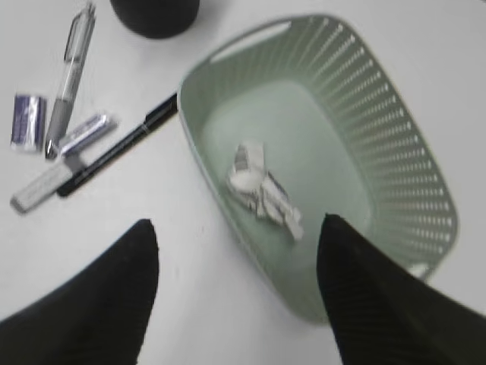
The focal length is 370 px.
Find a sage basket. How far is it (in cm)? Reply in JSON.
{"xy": [395, 129], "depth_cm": 29.2}
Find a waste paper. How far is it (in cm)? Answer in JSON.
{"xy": [262, 190], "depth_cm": 31.8}
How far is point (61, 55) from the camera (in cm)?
32.0
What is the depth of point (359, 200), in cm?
35.5
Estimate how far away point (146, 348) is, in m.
0.313
